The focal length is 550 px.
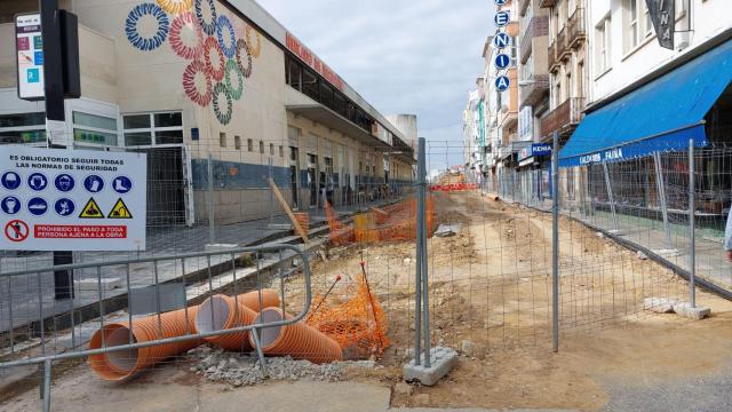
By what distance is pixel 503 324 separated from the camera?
686cm

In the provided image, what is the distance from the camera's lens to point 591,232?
13.9m

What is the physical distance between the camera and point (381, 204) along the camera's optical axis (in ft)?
42.7

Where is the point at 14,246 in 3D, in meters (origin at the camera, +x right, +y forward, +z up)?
(-3.63, 5.64, -0.42)

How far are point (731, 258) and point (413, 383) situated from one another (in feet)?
10.1

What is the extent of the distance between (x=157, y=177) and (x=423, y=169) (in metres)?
6.97

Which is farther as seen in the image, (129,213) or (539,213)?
(539,213)

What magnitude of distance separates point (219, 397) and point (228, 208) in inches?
323

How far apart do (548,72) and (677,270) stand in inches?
982

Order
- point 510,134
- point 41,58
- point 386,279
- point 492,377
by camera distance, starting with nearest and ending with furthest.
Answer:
point 492,377, point 41,58, point 386,279, point 510,134

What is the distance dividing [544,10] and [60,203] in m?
32.1

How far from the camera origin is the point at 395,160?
27250mm

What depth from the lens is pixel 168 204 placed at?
9852mm

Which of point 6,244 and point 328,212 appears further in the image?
point 328,212

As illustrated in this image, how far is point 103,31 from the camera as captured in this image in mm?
16062

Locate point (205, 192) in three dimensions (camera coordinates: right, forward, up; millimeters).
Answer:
(-3395, 11547, 278)

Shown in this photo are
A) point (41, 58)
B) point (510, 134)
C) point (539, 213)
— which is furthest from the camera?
point (510, 134)

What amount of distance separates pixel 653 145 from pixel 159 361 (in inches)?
440

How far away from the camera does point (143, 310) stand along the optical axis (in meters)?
5.09

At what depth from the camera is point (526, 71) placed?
124 feet

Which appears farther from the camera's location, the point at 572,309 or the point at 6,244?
the point at 572,309

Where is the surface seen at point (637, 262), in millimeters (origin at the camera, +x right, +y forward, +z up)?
(5285, 10633, -1102)

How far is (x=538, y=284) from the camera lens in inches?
370
